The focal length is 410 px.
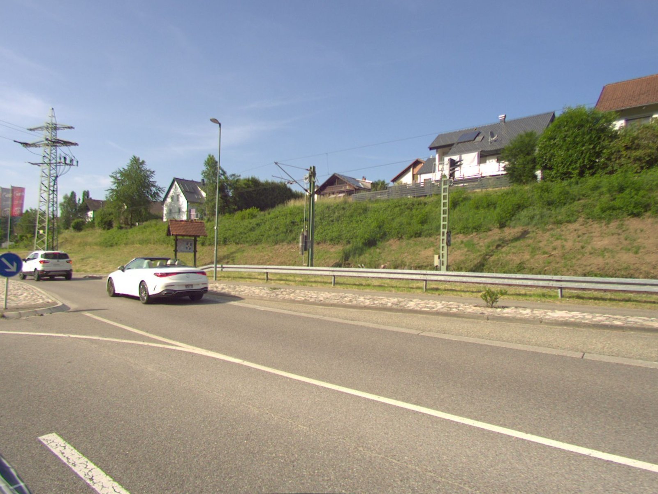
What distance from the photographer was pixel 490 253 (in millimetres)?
24564

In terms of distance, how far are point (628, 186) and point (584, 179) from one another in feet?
11.5

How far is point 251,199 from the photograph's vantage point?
68471 millimetres

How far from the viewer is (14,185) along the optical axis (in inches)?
1710

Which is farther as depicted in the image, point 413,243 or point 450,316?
point 413,243

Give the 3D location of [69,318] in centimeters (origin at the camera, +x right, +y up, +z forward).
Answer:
(-584, -155, 894)

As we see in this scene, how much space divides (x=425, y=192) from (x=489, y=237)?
11089 millimetres

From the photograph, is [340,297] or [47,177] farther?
[47,177]

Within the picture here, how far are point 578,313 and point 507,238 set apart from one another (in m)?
17.3

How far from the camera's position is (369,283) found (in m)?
16.3

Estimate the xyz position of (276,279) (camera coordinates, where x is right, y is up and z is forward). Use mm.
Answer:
(-2531, -1491, 19488)

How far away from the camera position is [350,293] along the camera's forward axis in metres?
13.5

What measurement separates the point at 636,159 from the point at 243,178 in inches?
2143

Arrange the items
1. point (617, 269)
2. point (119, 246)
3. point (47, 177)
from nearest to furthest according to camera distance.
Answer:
point (617, 269) → point (47, 177) → point (119, 246)

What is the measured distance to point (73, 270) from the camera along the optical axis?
21.7m

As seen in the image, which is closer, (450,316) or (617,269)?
(450,316)

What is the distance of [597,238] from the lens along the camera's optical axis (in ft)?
71.9

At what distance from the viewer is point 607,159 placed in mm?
26423

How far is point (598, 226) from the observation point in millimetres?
22837

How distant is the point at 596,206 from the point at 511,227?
14.9 feet

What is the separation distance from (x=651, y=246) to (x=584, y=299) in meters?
11.6

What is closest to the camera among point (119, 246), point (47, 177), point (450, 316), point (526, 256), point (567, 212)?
point (450, 316)

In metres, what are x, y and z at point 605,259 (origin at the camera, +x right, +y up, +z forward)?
(13.38, -0.57, 20.55)
